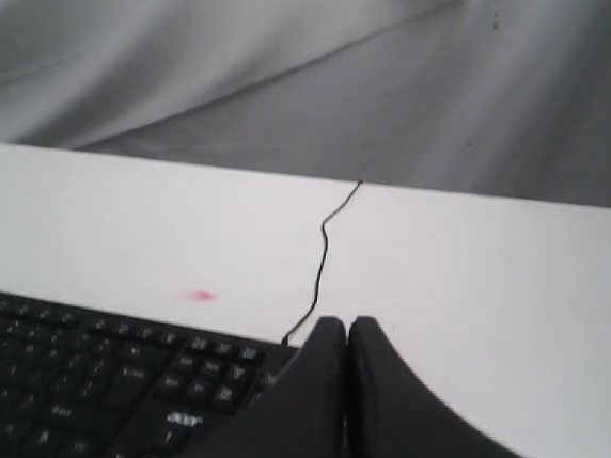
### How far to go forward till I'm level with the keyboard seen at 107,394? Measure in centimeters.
It's 18 centimetres.

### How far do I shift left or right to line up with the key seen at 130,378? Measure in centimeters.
Maybe 13 centimetres to the left.

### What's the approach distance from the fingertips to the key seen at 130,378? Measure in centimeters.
Close to 19 centimetres.

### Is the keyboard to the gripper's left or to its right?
Pretty sure it's left.

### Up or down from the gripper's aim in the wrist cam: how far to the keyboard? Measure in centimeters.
Should be 14 centimetres down.

